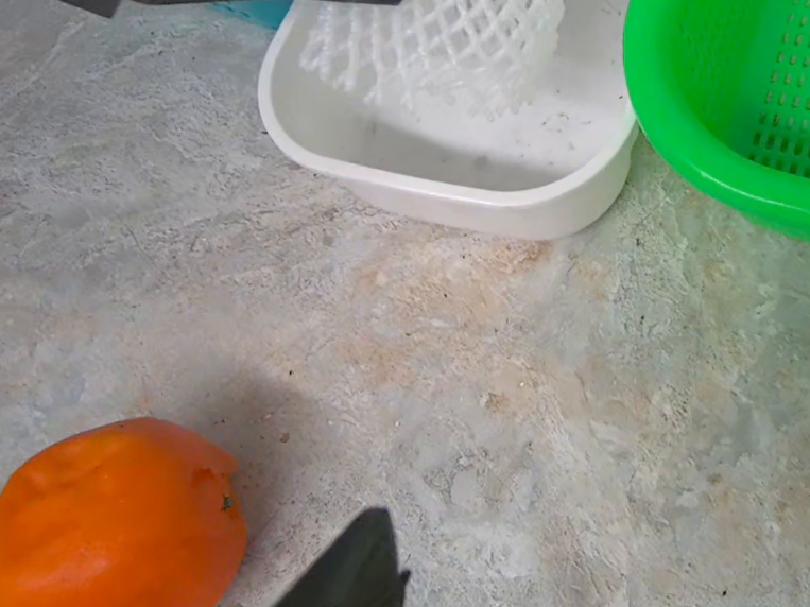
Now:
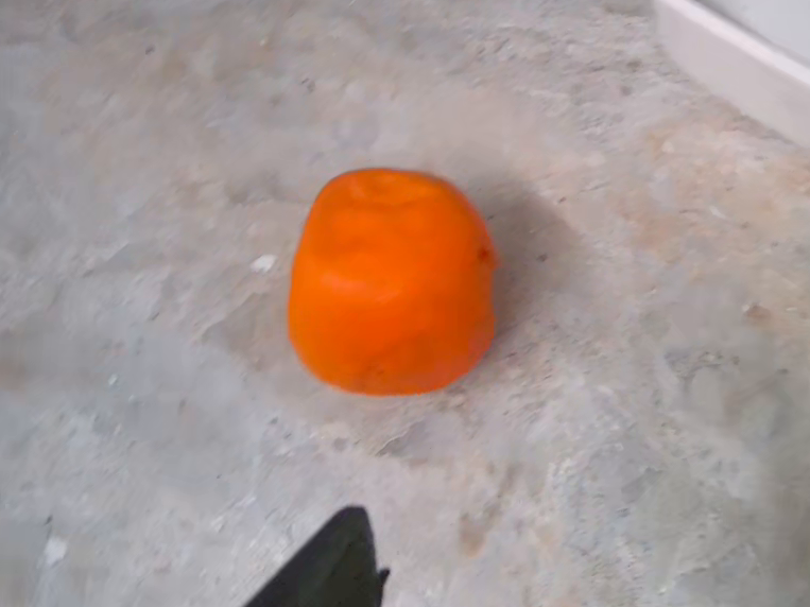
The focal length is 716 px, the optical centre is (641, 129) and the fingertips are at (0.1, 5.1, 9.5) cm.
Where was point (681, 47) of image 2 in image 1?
[358, 188]
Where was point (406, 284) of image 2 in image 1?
[112, 550]
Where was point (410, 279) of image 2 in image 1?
[115, 543]
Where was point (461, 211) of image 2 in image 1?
[163, 445]
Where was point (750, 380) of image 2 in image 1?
[502, 465]
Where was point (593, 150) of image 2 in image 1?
[311, 310]
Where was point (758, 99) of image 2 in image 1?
[439, 212]
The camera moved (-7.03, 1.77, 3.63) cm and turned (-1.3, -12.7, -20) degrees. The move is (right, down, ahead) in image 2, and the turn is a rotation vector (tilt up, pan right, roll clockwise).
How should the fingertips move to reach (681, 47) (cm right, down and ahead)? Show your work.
Match in image 1: (358, 188)
Lens distortion: small
Corrected for the turn = (358, 188) rotated by (1.3, 12.7, 20) degrees = (526, 101)
Disparity in x = 526 − 681 = -155 px
Pixels from centre = 526 − 641 = -115 px
Depth = (focal length × move right − pixels from centre × move ahead) ÷ disparity = (716 × (-7.03) − (-115) × 3.63) ÷ (-155) = (-5033.48 − (-417.45)) ÷ (-155) = -4616.03 ÷ (-155) = 29.8 cm
Right of the camera ≈ 1.6 cm
Down from the camera ≈ -3.2 cm
From the fingertips = (right, down, depth) − fingertips = (1.6, -3.2, 29.8) − (0.1, 5.1, 9.5) = (1.5, -8.3, 20.3) cm
Would the fingertips close on that exact spot? no
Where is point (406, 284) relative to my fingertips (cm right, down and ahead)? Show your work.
Match in image 1: (112, 550)
Lens distortion: small
Corrected for the turn = (112, 550) rotated by (1.3, 12.7, 20) degrees = (239, 323)
Disparity in x = 239 − 406 = -167 px
Pixels from centre = 239 − 641 = -402 px
Depth = (focal length × move right − pixels from centre × move ahead) ÷ disparity = (716 × (-7.03) − (-402) × 3.63) ÷ (-167) = (-5033.48 − (-1459.26)) ÷ (-167) = -3574.22 ÷ (-167) = 21.4 cm
Right of the camera ≈ -7.0 cm
Down from the camera ≈ 4.3 cm
From the fingertips = (right, down, depth) − fingertips = (-7.0, 4.3, 21.4) − (0.1, 5.1, 9.5) = (-7.1, -0.8, 11.9) cm
Would the fingertips close on that exact spot? no
